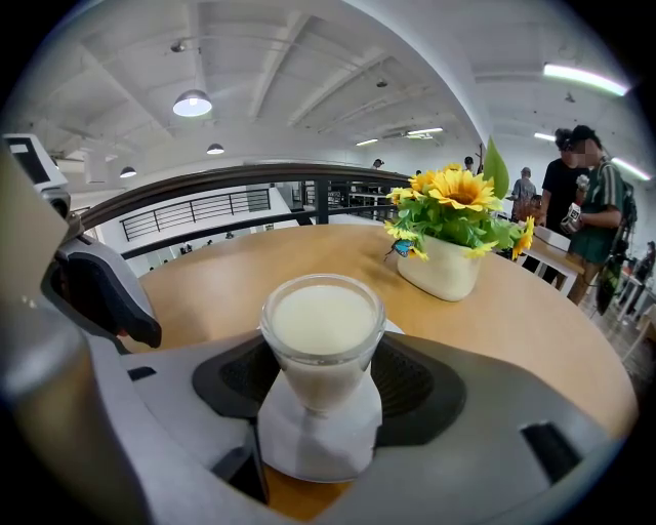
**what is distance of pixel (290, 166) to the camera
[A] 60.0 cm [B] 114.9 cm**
[A] 60.0 cm

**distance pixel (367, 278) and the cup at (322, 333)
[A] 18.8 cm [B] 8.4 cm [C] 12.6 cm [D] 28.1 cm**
[A] 18.8 cm

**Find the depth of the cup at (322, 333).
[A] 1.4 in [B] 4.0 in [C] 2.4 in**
[C] 2.4 in

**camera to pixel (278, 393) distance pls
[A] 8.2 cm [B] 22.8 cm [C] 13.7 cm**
[A] 8.2 cm

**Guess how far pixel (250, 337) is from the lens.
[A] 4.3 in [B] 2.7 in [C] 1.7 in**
[B] 2.7 in

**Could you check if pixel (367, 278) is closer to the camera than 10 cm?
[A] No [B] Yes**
[A] No

